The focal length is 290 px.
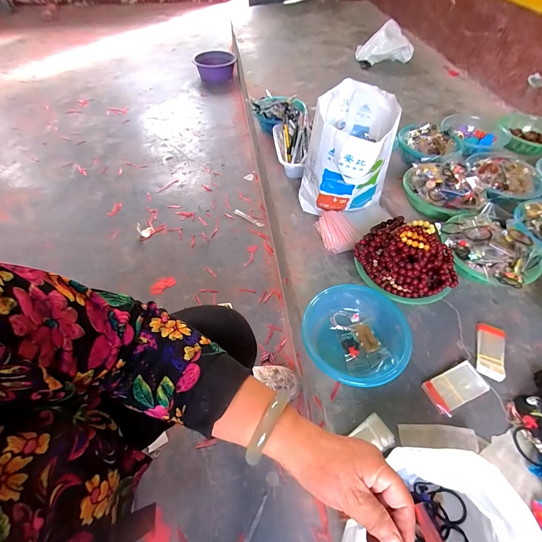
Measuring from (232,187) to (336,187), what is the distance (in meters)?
0.643

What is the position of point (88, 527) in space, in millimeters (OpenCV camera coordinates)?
(-144, 204, 229)

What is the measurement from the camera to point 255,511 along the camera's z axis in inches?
25.37

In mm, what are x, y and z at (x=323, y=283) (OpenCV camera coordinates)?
(142, 34, 782)

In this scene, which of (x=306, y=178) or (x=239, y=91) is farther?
(x=239, y=91)

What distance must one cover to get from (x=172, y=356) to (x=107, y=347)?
0.205 ft

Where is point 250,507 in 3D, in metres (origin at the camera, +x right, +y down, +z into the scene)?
(-0.047, 0.532, 0.650)

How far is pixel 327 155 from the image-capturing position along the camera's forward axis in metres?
0.719

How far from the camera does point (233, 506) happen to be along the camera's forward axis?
2.140 feet

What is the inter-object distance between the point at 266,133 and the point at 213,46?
60.83 inches

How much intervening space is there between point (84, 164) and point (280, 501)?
1651 millimetres

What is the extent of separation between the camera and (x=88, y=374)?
0.857 feet

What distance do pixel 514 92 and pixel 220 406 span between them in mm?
1813

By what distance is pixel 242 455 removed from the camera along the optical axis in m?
0.714

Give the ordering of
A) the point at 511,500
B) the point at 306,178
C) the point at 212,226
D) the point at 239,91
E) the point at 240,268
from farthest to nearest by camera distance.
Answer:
1. the point at 239,91
2. the point at 212,226
3. the point at 240,268
4. the point at 306,178
5. the point at 511,500

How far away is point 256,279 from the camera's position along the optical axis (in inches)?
39.88

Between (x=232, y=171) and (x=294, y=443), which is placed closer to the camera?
(x=294, y=443)

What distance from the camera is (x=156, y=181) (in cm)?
136.5

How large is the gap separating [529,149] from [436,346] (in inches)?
38.37

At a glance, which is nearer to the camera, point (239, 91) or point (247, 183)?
point (247, 183)

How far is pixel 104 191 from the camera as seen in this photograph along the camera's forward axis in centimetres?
128.9

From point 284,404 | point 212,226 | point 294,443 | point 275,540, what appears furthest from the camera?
point 212,226

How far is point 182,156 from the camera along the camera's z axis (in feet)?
4.775
